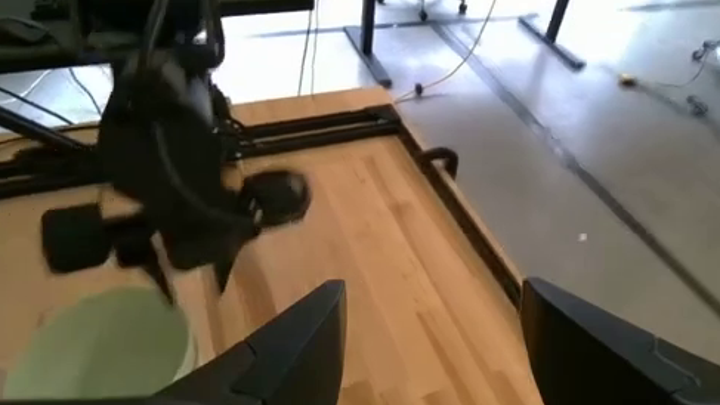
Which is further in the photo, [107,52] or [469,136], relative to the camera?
[469,136]

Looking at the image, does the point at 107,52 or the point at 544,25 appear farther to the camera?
the point at 544,25

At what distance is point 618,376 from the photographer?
0.065 metres

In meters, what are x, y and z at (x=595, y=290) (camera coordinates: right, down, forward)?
(0.904, 0.338, 1.773)

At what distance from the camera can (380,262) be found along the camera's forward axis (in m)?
0.733

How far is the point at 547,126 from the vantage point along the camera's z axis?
2620 mm

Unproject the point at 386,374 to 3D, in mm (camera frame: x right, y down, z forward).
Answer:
(34, 218, 598)

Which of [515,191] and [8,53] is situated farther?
[515,191]

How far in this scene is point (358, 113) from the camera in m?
1.004

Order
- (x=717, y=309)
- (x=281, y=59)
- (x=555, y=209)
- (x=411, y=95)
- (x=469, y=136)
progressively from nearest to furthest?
(x=717, y=309)
(x=555, y=209)
(x=469, y=136)
(x=411, y=95)
(x=281, y=59)

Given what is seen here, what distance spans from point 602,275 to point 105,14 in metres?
1.935

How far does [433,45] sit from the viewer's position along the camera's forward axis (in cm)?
327.3

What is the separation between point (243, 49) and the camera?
307.6cm

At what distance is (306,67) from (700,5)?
3.740m

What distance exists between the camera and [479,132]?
2.541m

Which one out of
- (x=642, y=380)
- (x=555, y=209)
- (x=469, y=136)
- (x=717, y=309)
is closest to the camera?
(x=642, y=380)

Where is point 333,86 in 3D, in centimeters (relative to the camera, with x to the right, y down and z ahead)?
(-14.8, -67.0, 282.3)

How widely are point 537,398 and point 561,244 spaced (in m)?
1.499

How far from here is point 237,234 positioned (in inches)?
13.32

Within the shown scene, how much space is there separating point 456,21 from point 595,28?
1.102 metres

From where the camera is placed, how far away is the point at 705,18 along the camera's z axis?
3.945m

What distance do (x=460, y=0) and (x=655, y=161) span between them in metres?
1.995

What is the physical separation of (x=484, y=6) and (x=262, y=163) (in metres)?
3.470
